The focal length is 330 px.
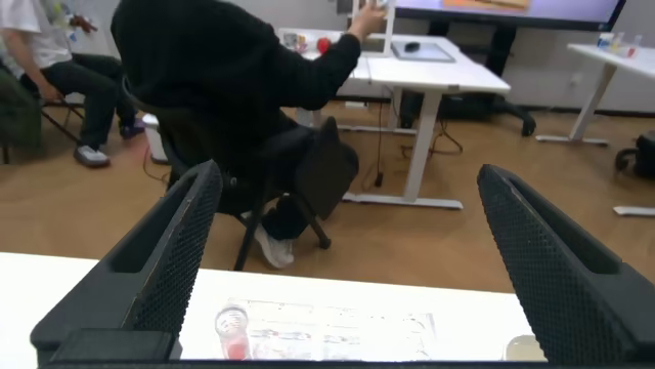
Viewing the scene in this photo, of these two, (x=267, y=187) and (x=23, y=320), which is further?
(x=267, y=187)

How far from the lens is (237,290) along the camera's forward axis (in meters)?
0.477

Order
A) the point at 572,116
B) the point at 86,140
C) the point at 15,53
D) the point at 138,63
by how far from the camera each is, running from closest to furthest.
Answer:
1. the point at 138,63
2. the point at 15,53
3. the point at 86,140
4. the point at 572,116

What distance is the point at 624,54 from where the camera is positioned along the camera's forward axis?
1.980m

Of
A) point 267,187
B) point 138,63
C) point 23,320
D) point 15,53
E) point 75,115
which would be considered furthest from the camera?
point 75,115

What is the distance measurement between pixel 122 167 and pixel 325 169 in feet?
5.171

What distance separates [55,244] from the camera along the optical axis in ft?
4.946

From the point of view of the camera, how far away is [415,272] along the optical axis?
1435mm

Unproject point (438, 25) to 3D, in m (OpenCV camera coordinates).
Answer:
(0.866, -1.242, 2.516)

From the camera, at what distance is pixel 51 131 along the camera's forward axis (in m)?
2.452

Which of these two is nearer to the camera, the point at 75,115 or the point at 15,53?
the point at 15,53

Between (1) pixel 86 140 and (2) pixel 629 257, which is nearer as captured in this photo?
(2) pixel 629 257

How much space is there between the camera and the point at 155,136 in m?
2.017

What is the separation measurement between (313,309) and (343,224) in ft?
4.053

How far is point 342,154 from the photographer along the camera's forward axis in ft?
3.938

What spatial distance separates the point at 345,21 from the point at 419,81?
5.263 feet

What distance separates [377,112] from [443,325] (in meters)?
2.682

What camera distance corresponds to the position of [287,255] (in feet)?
4.657

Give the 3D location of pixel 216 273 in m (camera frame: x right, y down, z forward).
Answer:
(-0.164, 0.128, 0.502)

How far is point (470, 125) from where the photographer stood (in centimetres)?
275.9

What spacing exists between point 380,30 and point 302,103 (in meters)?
0.962

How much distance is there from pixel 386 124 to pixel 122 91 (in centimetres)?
194.0

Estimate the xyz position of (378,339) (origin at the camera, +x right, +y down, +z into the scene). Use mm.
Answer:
(66, 187, 411)
